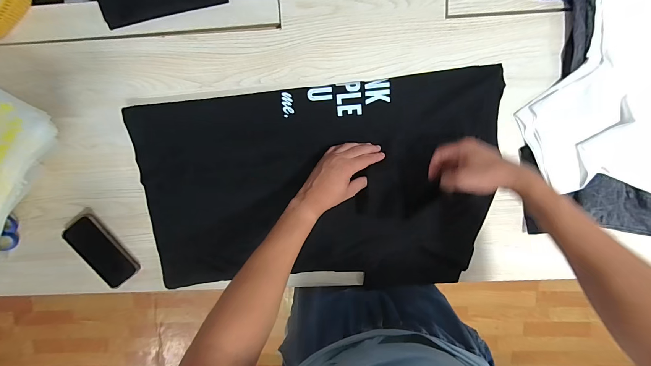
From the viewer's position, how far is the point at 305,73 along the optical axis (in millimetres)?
557

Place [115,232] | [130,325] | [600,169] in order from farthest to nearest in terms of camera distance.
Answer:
1. [130,325]
2. [115,232]
3. [600,169]

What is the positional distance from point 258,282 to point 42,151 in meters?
0.495

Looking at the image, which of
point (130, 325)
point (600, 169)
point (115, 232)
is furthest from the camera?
point (130, 325)

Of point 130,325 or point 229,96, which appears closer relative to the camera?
point 229,96

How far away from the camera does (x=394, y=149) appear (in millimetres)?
567

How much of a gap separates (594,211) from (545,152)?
142mm

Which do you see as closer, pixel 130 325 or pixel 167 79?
pixel 167 79

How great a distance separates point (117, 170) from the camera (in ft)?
1.934

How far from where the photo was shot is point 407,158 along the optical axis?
0.570 meters

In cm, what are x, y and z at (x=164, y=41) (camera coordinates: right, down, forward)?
(-30.6, -27.0, 55.7)

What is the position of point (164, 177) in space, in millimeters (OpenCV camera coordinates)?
(-331, -12, 603)

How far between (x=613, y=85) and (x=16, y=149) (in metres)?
1.068

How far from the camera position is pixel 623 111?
0.526 m

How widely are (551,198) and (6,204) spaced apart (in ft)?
2.918

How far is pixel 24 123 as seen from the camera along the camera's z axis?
514 millimetres

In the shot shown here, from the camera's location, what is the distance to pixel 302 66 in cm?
55.5

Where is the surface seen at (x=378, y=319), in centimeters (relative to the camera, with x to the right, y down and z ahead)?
(9.1, 23.3, 49.9)

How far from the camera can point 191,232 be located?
0.633 m

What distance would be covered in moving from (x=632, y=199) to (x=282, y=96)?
2.316 ft

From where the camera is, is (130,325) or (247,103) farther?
(130,325)

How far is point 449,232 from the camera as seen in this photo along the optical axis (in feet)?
1.964

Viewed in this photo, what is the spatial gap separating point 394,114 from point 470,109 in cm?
14.0
